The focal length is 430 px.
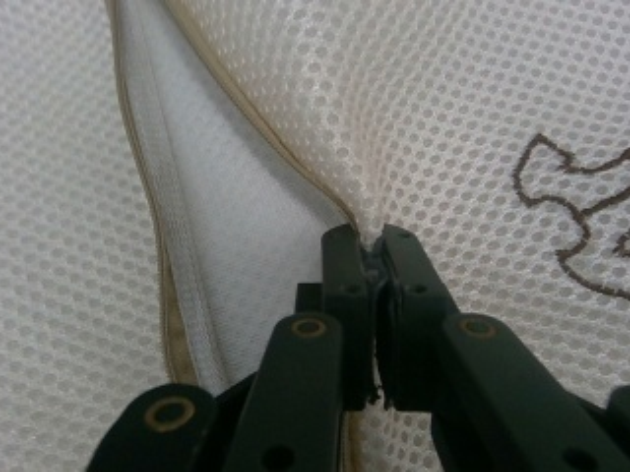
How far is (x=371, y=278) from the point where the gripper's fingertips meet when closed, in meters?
0.03

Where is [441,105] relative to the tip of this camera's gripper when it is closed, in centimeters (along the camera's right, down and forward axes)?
(2.3, -4.3, 0.6)

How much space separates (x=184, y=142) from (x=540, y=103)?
94 millimetres

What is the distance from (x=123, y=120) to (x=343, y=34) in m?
0.07

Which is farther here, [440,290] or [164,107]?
[164,107]

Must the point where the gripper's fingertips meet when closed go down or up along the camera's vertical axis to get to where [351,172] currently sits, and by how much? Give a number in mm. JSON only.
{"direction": "up", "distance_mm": 20}

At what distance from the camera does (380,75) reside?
4.69 inches

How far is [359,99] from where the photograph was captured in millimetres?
95

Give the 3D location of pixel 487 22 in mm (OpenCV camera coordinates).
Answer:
(49, -61, 119)

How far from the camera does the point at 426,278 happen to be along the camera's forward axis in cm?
7.9

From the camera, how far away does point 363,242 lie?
0.09 meters

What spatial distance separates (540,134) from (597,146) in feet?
0.05

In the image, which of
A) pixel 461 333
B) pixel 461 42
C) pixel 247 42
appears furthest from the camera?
pixel 461 42

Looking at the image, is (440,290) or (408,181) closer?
(440,290)

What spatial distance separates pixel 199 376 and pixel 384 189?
0.06m

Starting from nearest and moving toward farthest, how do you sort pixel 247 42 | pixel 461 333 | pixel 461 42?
pixel 461 333 → pixel 247 42 → pixel 461 42

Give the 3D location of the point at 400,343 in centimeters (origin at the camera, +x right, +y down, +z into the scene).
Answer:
(1.5, 1.9, 7.6)

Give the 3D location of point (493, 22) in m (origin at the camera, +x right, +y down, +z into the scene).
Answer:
(0.051, -0.061, 0.119)

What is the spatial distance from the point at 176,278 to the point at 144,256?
1.0 centimetres

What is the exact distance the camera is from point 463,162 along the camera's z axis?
0.11 m

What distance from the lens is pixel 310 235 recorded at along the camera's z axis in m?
0.09

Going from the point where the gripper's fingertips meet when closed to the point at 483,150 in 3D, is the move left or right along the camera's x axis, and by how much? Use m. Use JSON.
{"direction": "right", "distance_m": 0.032}

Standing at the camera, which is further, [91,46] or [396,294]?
[91,46]

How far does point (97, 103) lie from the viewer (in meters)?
0.12

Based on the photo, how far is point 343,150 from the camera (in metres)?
0.09

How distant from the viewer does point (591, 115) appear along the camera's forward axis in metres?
0.11
